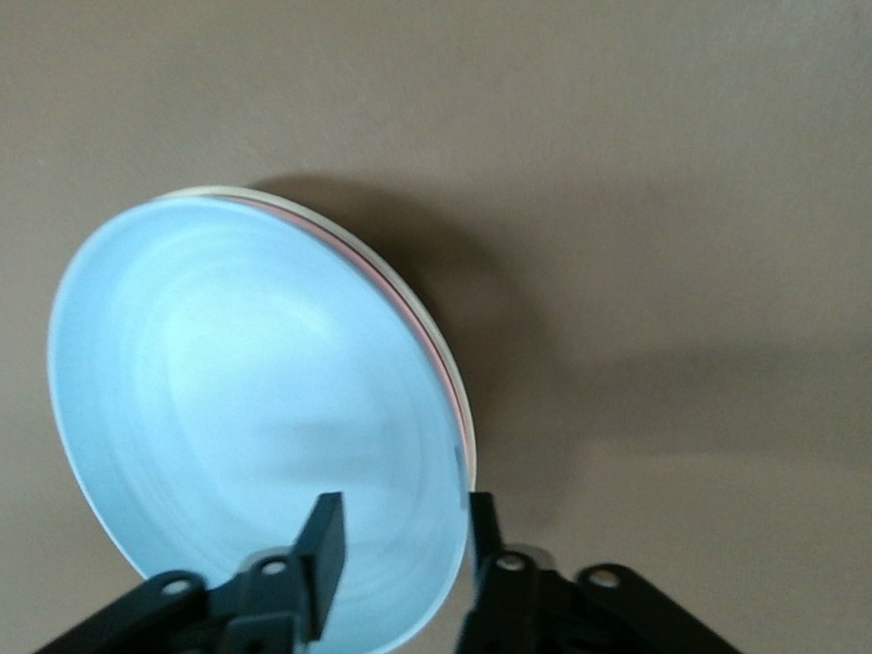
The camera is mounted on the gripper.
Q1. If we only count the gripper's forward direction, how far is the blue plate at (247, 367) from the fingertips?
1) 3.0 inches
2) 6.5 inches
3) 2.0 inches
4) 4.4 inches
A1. 3)

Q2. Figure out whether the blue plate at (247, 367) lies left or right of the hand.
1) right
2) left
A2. 2)

